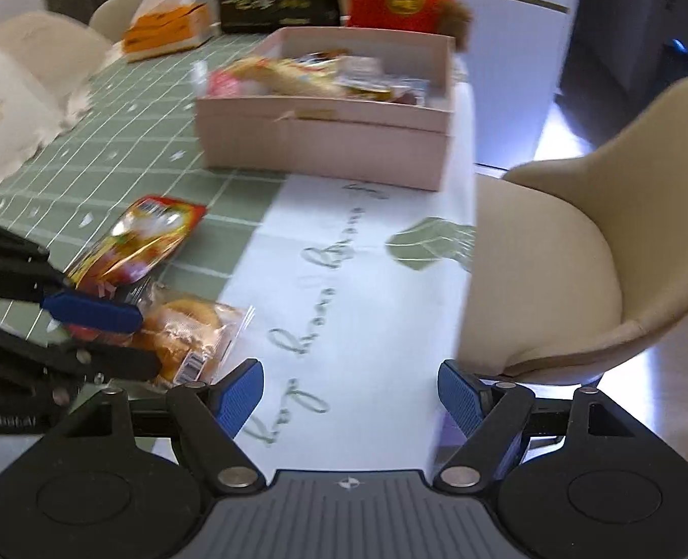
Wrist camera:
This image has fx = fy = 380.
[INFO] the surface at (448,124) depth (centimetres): 22.8
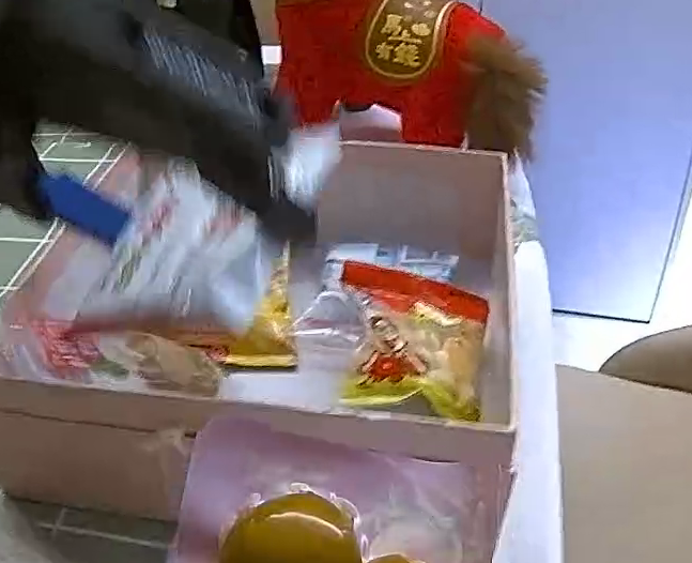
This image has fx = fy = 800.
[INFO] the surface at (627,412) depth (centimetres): 79.6
